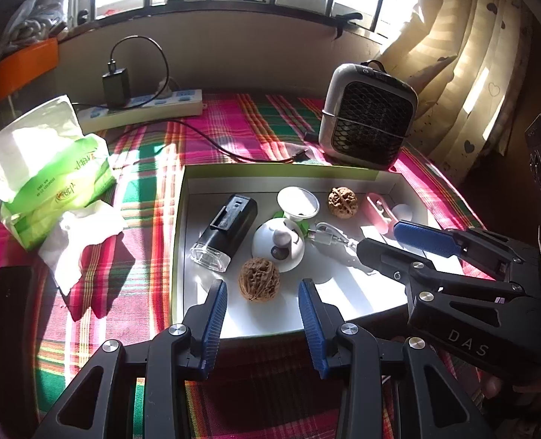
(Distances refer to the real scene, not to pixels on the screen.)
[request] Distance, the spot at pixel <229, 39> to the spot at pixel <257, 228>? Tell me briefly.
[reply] They're about 17.8 inches apart.
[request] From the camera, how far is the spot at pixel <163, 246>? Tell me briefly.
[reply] Its depth is about 6.7 inches.
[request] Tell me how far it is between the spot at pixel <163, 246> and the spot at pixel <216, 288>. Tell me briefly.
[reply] Just about 3.5 inches.
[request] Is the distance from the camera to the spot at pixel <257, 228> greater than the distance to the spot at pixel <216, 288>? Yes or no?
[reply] Yes.
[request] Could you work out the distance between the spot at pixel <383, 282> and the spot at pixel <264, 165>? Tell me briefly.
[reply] Roughly 5.8 inches in a straight line.
